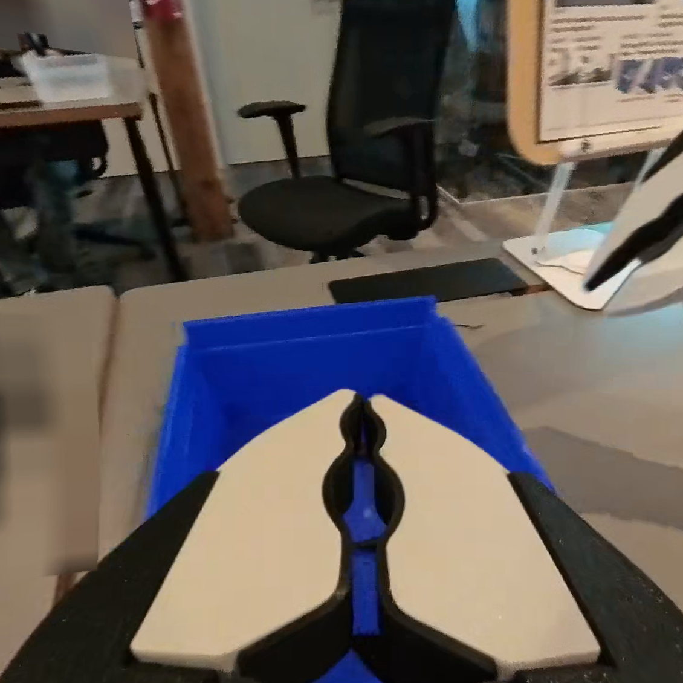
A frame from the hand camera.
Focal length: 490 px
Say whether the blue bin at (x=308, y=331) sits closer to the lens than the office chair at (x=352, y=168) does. Yes.
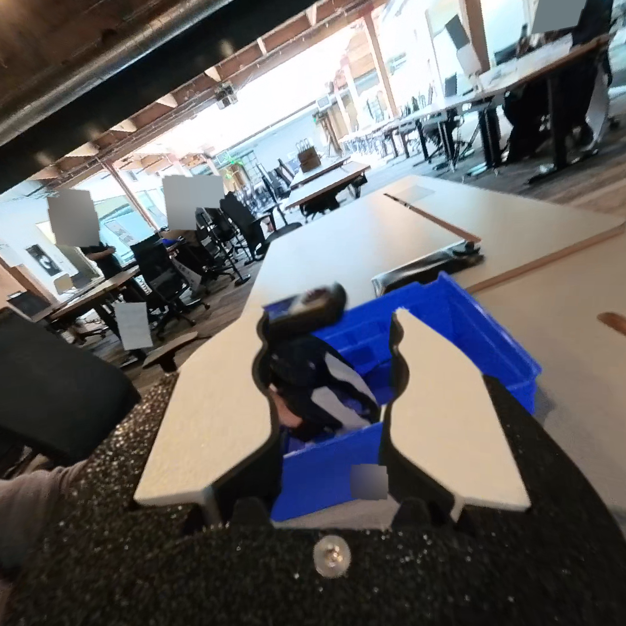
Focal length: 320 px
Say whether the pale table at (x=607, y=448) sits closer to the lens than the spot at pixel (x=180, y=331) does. Yes.
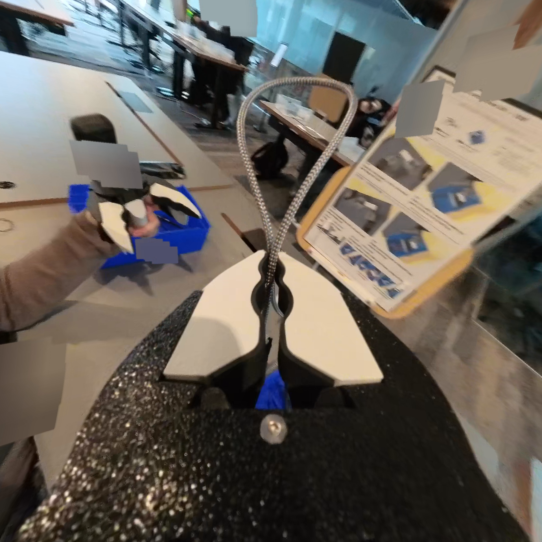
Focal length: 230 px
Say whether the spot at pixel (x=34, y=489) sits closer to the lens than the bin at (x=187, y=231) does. Yes.
